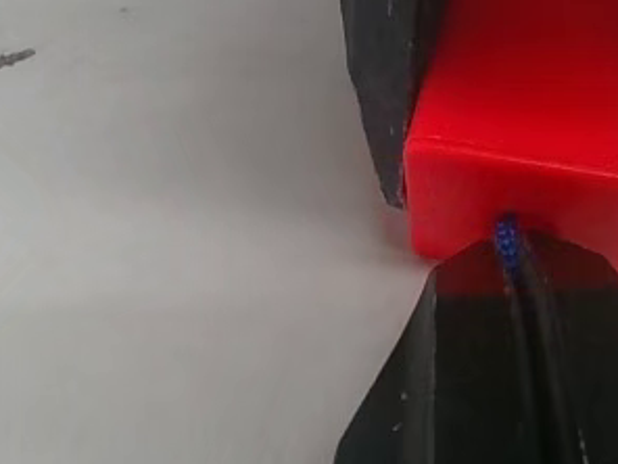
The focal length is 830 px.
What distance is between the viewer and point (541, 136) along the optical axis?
89 mm

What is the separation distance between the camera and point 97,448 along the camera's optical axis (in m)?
0.113

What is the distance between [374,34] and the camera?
9.4 centimetres

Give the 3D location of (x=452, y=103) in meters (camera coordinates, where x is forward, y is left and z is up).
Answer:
(0.092, -0.016, 0.015)

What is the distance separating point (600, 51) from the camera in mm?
95

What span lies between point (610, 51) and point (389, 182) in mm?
33

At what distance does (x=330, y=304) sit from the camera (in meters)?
0.117

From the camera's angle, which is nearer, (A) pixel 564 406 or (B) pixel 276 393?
(A) pixel 564 406

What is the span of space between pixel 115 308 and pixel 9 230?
0.076 ft

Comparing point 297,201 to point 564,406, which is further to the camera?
point 297,201

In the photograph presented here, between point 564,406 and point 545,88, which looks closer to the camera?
point 564,406

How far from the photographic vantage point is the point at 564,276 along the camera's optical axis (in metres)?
0.074

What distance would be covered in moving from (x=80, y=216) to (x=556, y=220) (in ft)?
0.240

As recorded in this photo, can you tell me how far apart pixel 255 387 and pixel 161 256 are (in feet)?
0.083

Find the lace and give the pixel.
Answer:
(508, 239)

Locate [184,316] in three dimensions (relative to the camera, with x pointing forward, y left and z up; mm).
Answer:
(119, 17, -12)

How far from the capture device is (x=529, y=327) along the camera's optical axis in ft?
0.235

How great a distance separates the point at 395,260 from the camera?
118 mm
